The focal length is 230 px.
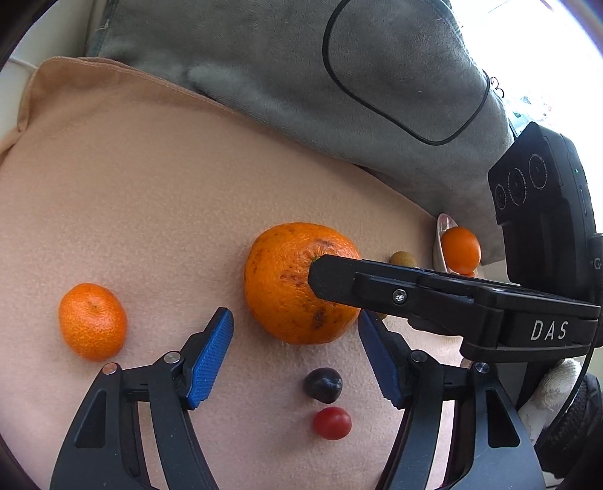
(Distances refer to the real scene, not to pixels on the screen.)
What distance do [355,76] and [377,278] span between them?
0.507 feet

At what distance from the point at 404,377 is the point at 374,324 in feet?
0.110

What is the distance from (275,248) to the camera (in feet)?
0.367

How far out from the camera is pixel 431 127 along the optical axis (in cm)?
17.3

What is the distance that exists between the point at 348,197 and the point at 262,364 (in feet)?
0.556

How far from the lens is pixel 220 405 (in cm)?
10.0

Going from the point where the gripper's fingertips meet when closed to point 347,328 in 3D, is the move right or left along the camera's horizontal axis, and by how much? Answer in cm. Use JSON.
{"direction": "right", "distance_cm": 2.7}

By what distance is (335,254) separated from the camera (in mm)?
114

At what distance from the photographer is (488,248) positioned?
0.388m

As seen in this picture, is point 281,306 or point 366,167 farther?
point 366,167

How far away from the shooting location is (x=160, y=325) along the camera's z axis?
101 mm

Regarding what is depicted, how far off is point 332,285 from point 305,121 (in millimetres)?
159

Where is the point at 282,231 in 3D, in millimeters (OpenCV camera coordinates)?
(-8, -10, 119)

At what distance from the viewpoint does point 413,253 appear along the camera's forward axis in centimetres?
25.8

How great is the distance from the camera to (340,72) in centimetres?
13.4

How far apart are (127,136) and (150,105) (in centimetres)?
3.9

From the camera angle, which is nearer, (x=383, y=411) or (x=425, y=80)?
(x=425, y=80)

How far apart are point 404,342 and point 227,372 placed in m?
0.092

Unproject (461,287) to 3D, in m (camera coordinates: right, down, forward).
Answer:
(0.050, 0.011, 0.057)

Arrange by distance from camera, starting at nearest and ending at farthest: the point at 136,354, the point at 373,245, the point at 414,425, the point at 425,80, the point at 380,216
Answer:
1. the point at 414,425
2. the point at 136,354
3. the point at 425,80
4. the point at 373,245
5. the point at 380,216

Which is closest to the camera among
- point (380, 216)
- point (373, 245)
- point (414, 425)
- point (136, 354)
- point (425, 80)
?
point (414, 425)

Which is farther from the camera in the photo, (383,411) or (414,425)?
(383,411)

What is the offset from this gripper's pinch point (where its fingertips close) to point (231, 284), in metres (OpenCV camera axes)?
(-0.039, -0.015, 0.001)

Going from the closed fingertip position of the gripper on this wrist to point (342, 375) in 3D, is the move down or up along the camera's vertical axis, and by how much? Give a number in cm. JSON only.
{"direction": "down", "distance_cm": 5.6}

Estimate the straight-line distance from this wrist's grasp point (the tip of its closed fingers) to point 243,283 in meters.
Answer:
0.036

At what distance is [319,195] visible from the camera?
19.8 cm

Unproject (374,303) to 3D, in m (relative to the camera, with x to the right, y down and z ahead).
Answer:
(0.027, 0.019, 0.077)
